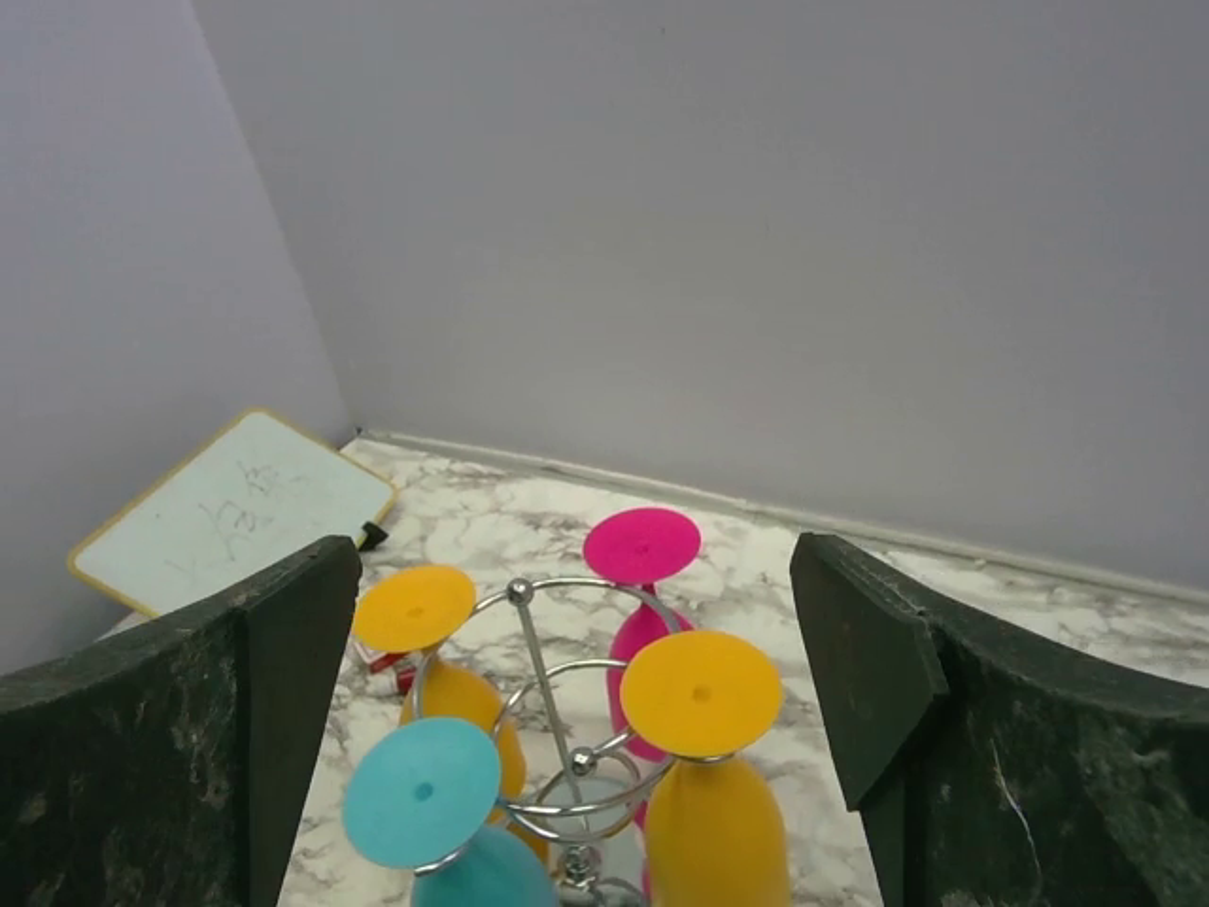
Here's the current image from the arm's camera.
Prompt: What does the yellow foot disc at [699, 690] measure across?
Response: 2.9 in.

